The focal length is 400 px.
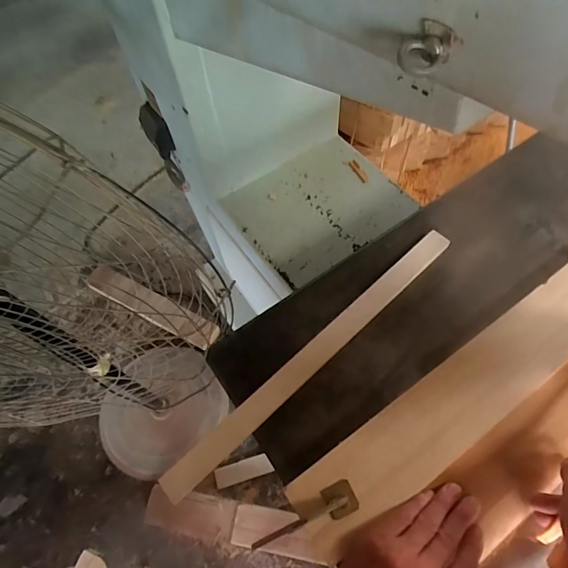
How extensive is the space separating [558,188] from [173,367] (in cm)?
125.6

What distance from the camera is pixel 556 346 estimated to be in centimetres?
44.8

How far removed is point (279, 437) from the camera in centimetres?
44.6

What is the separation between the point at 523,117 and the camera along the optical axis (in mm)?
312

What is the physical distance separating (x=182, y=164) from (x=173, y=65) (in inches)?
15.18

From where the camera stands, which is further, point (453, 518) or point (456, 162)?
point (456, 162)

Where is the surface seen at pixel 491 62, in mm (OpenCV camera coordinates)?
(157, -168, 299)

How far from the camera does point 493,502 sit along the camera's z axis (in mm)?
392

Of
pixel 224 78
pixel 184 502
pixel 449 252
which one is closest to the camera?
pixel 449 252

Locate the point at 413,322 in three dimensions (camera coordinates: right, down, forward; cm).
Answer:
(16.7, 5.0, 51.1)

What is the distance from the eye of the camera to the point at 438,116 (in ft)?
1.236

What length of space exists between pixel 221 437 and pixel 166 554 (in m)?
1.040

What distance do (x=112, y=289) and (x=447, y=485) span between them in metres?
1.457

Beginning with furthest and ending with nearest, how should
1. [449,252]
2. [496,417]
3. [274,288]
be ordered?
1. [274,288]
2. [449,252]
3. [496,417]

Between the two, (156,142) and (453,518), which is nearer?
(453,518)

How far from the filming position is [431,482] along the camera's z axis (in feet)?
1.296

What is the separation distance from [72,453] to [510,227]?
147.6 cm

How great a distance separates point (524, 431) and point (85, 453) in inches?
55.35

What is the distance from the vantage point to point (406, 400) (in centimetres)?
43.6

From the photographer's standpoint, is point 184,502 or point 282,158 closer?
point 282,158

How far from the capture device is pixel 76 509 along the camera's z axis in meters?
1.289

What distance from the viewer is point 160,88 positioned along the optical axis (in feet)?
2.713

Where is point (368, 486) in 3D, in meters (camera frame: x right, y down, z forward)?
(0.085, 0.202, 0.396)
